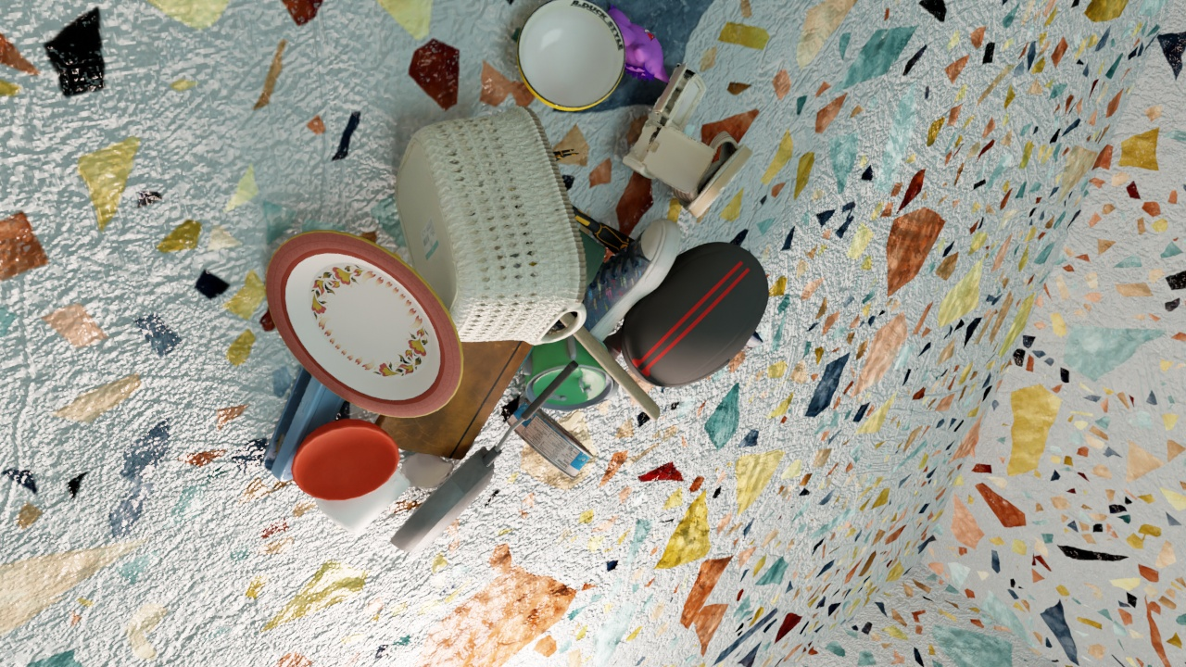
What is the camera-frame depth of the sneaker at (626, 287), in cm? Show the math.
Opposite edges: (679, 228), (584, 326)
Real span across the view ≈ 18.5 cm
Span in pixels = sqrt((679 - 584)^2 + (326 - 228)^2) = 136 px
Focal length ≈ 850 px
Distance = focal length * real span / span in pixels = 850 * 18.5 / 136 = 115.6 cm
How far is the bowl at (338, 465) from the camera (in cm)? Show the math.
Opposite edges: (292, 461), (399, 461)
Real span across the view ≈ 12.5 cm
Span in pixels = 399 - 292 = 107 px
Distance = focal length * real span / span in pixels = 850 * 12.5 / 107 = 99.3 cm
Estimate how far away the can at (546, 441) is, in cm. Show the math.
Opposite edges: (507, 403), (582, 469)
Real span across the view ≈ 14.5 cm
Span in pixels = sqrt((582 - 507)^2 + (469 - 403)^2) = 100 px
Distance = focal length * real span / span in pixels = 850 * 14.5 / 100 = 123.2 cm
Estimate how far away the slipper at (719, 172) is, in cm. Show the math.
Opposite edges: (737, 141), (683, 207)
Real span across the view ≈ 11.2 cm
Span in pixels = sqrt((737 - 683)^2 + (207 - 141)^2) = 85 px
Distance = focal length * real span / span in pixels = 850 * 11.2 / 85 = 112.0 cm
